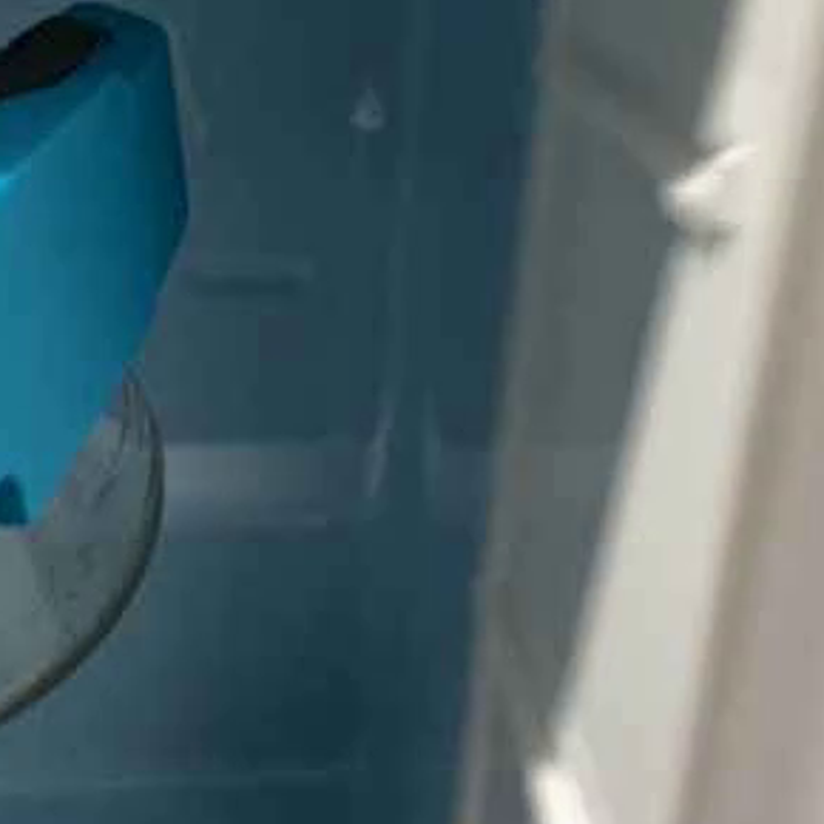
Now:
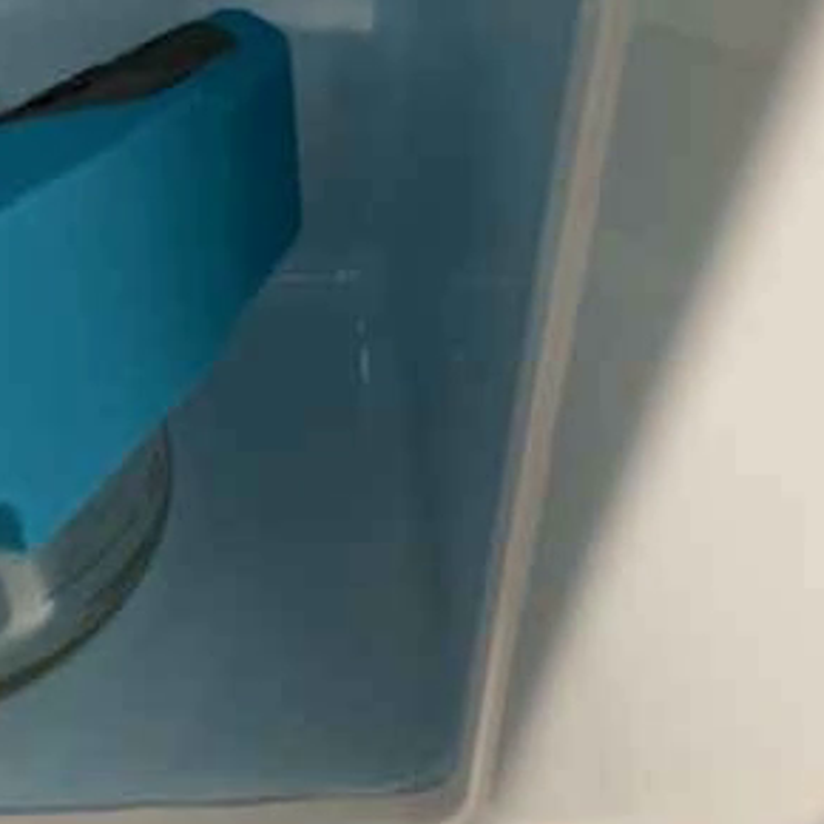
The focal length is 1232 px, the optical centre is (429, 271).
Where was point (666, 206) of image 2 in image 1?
out of view
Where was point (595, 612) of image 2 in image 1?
out of view
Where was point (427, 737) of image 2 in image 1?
out of view
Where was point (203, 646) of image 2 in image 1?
out of view
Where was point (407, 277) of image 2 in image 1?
[381, 776]
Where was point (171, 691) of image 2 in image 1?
out of view
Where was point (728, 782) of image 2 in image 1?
out of view
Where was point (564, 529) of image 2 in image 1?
out of view
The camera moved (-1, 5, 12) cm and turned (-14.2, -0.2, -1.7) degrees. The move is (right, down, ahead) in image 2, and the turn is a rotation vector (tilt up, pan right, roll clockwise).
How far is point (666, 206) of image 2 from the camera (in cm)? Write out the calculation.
Same point in image 1: out of view, so can't triangulate
Estimated depth ≈ 10.3 cm
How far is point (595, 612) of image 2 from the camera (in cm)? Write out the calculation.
Same point in image 1: out of view, so can't triangulate
Estimated depth ≈ 12.6 cm
